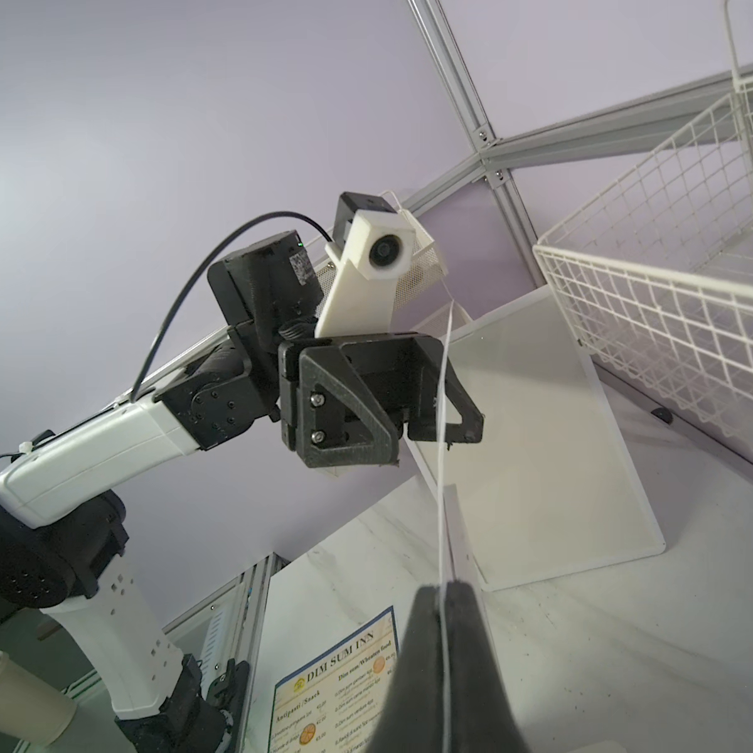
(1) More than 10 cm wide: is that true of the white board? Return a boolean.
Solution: true
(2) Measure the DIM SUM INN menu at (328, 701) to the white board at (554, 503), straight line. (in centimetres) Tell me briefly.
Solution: Roughly 38.2 cm in a straight line.
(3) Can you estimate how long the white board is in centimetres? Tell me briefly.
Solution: Probably 30.5 cm.
